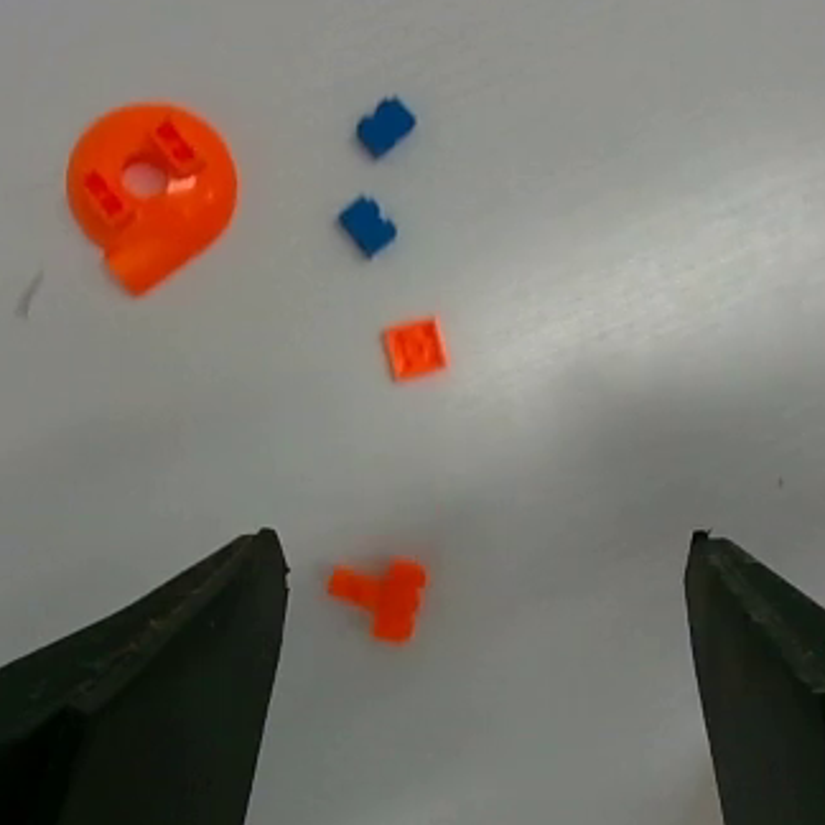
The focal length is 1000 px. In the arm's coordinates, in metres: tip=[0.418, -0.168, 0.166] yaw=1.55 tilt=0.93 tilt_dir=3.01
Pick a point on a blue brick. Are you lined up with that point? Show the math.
Blue brick: at (390, 126)
Where the gripper would land if lowered straight down: (429, 520)
Gap right in the picture ≈ -0.011 m
Gap up in the picture ≈ 0.116 m
Picture right, in the arm's axes = (cos(yaw), sin(yaw)) = (cos(1.55), sin(1.55)) = (0.021, 1.000)
Picture up, in the arm's axes = (-sin(yaw), cos(yaw)) = (-1.000, 0.021)
Move = gap right · picture right + gap up · picture up = -0.011 · (0.021, 1.000) + 0.116 · (-1.000, 0.021) = (-0.116, -0.009) m
New position = tip + move = (0.418, -0.168) + (-0.116, -0.009) = (0.302, -0.177) m
Distance to move = √((-0.116)² + (-0.009)²) = 0.116 m
Lined up (within 0.02 m)? 0.116 ≥ 0.02, so no
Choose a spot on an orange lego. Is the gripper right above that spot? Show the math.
Orange lego: at (146, 235)
Where the gripper would land if lowered straight down: (429, 520)
Gap right in the picture ≈ -0.081 m
Gap up in the picture ≈ 0.082 m
Picture right, in the arm's axes = (cos(yaw), sin(yaw)) = (cos(1.55), sin(1.55)) = (0.021, 1.000)
Picture up, in the arm's axes = (-sin(yaw), cos(yaw)) = (-1.000, 0.021)
Move = gap right · picture right + gap up · picture up = -0.081 · (0.021, 1.000) + 0.082 · (-1.000, 0.021) = (-0.084, -0.079) m
New position = tip + move = (0.418, -0.168) + (-0.084, -0.079) = (0.334, -0.247) m
Distance to move = √((-0.084)² + (-0.079)²) = 0.115 m
Lined up (within 0.02 m)? 0.115 ≥ 0.02, so no
